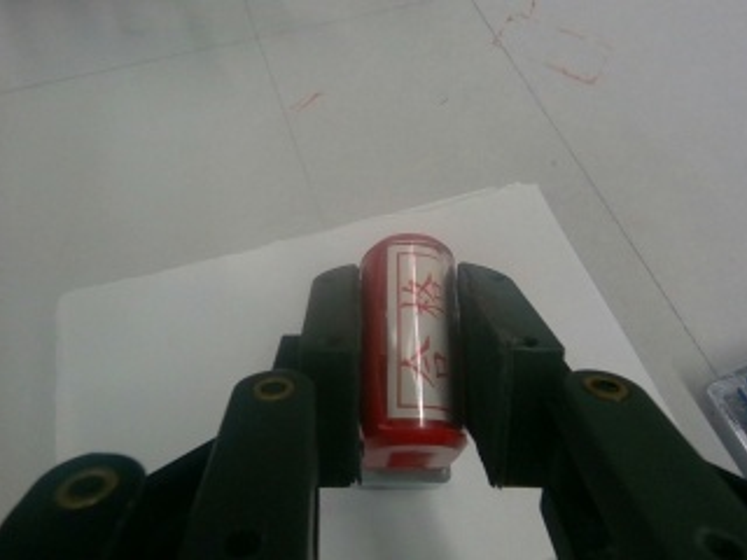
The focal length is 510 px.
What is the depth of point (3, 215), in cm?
16.5
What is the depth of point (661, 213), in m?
0.168
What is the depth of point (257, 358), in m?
0.143
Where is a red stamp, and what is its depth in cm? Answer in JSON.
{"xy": [407, 344], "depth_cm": 9.1}
